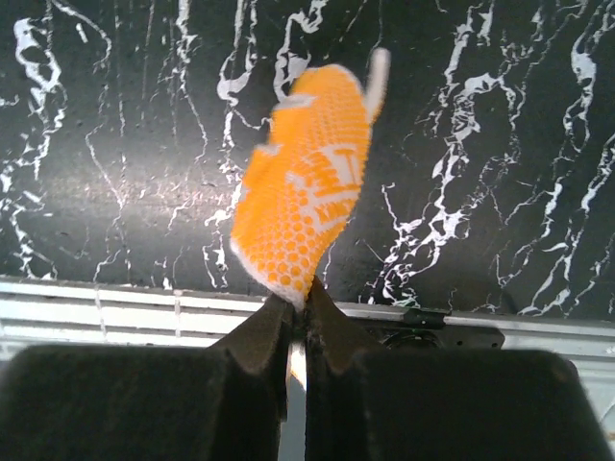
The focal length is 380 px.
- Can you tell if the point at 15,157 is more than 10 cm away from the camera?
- yep
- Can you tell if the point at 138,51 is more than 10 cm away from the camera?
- yep
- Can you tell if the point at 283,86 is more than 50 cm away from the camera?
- nope
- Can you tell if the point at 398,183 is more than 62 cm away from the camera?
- nope
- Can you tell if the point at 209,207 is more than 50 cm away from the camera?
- nope
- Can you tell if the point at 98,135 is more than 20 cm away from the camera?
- yep
